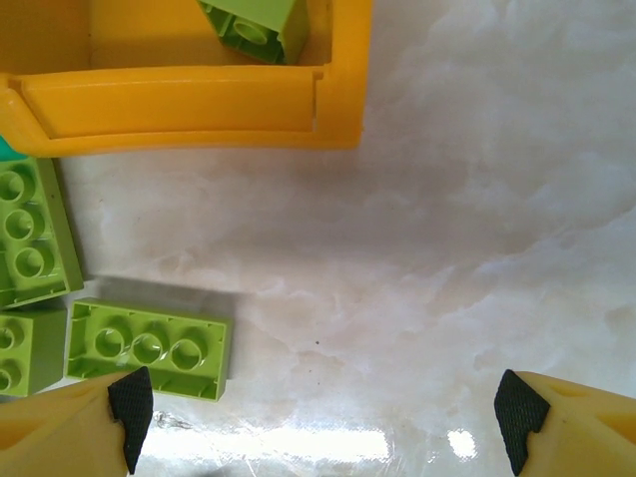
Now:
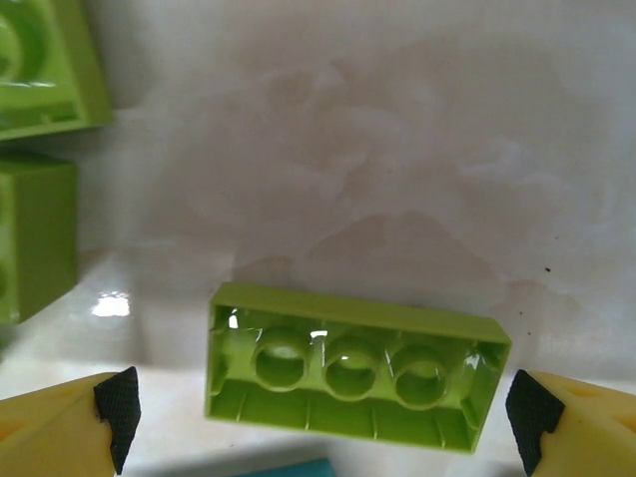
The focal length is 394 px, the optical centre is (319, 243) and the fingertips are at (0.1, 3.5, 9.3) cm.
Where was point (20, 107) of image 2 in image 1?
[40, 285]
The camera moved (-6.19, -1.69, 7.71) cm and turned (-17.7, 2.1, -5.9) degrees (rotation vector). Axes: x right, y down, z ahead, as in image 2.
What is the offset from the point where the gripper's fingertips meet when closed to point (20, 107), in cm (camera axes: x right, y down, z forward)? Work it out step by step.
Match in image 1: (40, 285)
Lens distortion: small, but there's too little parallax to triangulate reliably
Estimated depth ≈ 7.5 cm
Right of the camera = (x − centre x) × depth / focal length = (20 − 319) × 7.5 / 394 = -5.7 cm
Down from the camera = (y − centre y) × depth / focal length = (107 − 243) × 7.5 / 394 = -2.6 cm
From the fingertips = (right, down, depth) − fingertips = (-5.7, -2.6, 7.5) − (0.1, 3.5, 9.3) = (-5.8, -6.1, -1.8) cm
Would closing now pinch that exact spot? no
